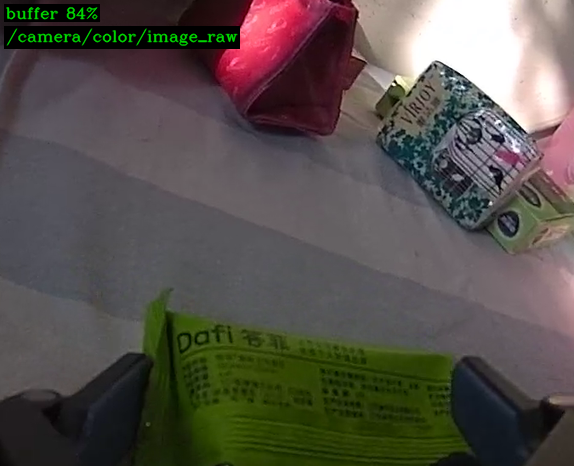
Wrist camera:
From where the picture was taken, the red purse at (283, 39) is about 27 cm away.
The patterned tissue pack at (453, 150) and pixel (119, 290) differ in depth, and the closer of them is pixel (119, 290).
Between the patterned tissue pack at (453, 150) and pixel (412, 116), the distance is 3 cm.
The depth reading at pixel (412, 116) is 33 cm.
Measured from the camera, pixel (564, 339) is 29 cm away.
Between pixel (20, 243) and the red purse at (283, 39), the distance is 15 cm.
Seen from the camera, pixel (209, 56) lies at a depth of 30 cm.
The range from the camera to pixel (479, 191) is 31 cm.
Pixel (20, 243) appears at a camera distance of 17 cm.
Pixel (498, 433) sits 11 cm from the camera.
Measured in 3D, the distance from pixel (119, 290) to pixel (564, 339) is 22 cm.
